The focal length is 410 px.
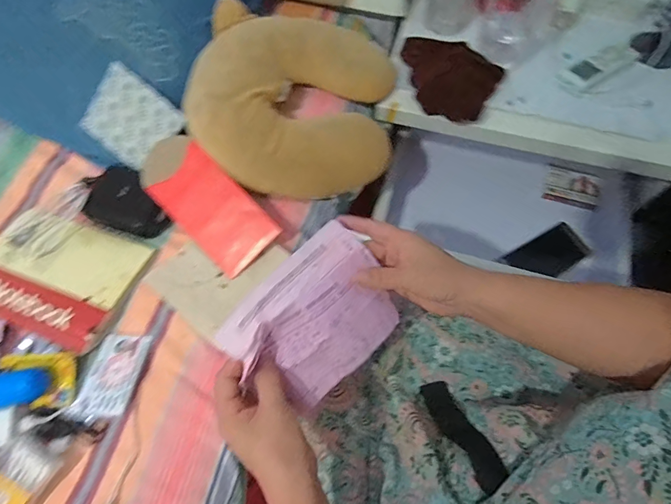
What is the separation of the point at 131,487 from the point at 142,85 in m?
0.464

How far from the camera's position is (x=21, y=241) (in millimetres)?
509

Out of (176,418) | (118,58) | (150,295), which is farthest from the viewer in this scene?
(118,58)

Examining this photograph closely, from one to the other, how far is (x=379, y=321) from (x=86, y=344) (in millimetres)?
318

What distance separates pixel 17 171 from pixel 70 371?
30.8cm

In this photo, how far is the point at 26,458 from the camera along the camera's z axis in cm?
39.6

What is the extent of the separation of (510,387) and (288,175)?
36.1 centimetres

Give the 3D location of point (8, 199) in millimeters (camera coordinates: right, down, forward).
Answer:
(-437, -70, 547)

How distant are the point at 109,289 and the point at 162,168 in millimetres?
169

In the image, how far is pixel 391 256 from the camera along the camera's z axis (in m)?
0.403

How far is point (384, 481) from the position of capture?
0.418 metres

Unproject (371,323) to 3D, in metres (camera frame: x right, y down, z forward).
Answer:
(0.036, 0.071, 0.403)

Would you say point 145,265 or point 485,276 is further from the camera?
point 145,265

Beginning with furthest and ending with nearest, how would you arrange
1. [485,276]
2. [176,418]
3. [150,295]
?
1. [150,295]
2. [176,418]
3. [485,276]

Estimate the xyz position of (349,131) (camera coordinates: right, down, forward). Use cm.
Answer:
(1.9, -15.4, 52.5)

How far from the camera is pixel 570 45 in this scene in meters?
0.640

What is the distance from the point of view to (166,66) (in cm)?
55.2

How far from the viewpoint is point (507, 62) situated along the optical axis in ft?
1.995

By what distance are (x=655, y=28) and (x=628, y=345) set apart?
0.572m

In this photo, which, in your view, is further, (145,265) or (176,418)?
(145,265)

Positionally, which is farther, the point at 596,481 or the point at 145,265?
the point at 145,265

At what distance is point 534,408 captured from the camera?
0.401 meters

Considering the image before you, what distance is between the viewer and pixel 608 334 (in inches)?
14.01
